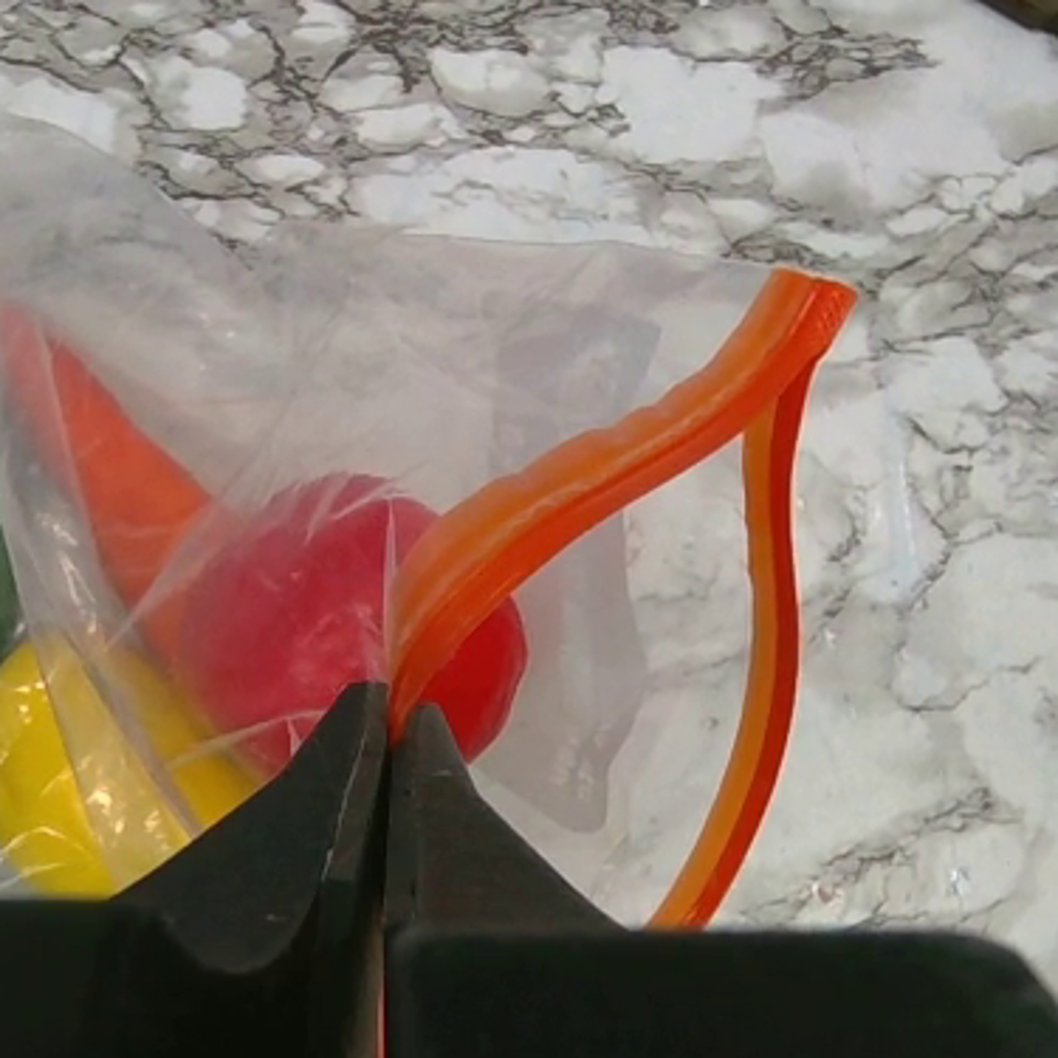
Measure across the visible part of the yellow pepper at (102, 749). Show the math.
Actual span ≈ 6.2 cm
Endpoints: (0, 843), (171, 687)
Span in the image = √((171 − 0)² + (843 − 687)²) = 231 px
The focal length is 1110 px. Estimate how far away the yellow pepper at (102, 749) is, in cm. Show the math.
Distance from the camera = focal length × actual span ÷ span in the image = 1110 × 6.2 ÷ 231 = 29.8 cm
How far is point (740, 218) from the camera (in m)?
0.37
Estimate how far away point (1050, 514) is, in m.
0.39
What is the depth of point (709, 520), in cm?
36.1
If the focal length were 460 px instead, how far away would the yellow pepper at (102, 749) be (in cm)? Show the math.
Distance from the camera = focal length × actual span ÷ span in the image = 460 × 6.2 ÷ 231 = 12.3 cm
